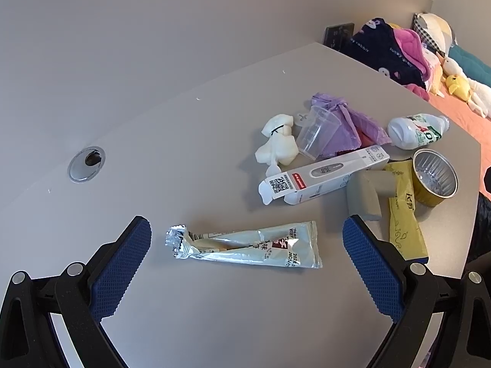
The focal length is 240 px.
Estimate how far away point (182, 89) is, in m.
0.37
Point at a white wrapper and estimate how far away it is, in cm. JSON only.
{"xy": [290, 245], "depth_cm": 20.1}
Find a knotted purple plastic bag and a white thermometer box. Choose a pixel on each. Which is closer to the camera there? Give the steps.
Knotted purple plastic bag: at (345, 140), depth ≈ 26.3 cm
White thermometer box: at (301, 184), depth ≈ 23.2 cm
Compare the depths: 23.2 < 26.3
Answer: white thermometer box
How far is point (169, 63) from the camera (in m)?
0.33
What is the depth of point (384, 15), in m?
0.78
